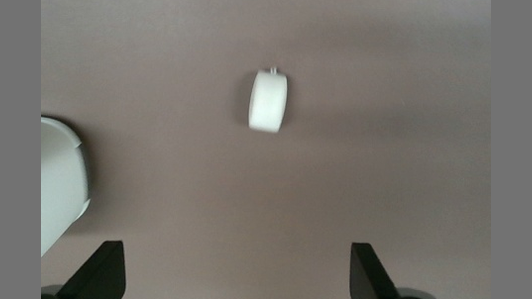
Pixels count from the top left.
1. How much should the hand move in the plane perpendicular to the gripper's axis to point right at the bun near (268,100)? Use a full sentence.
To aim the arm at the bun near (268,100), jog it 0.7 inches right and 2.4 inches up.
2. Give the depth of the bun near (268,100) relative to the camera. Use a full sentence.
The bun near (268,100) is at a depth of 16.0 inches.
